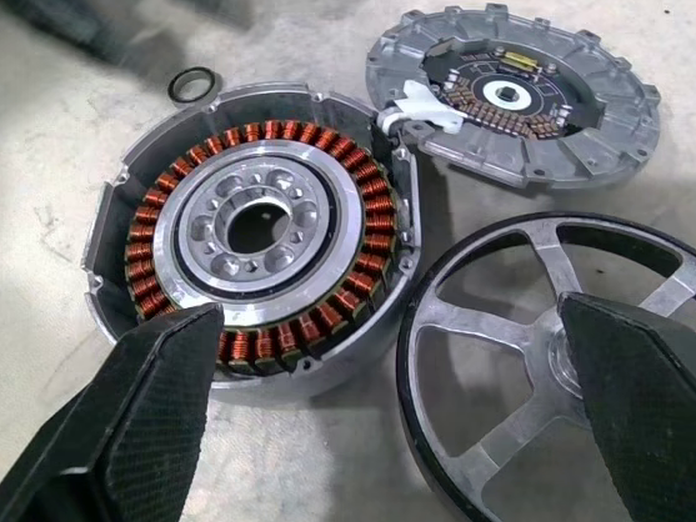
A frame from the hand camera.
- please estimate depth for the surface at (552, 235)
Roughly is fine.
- 13 cm
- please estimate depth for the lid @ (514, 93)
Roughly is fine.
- 15 cm
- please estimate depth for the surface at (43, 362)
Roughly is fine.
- 14 cm
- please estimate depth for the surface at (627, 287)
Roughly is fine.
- 14 cm
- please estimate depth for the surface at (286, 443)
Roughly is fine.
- 12 cm
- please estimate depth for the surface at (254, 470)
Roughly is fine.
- 12 cm
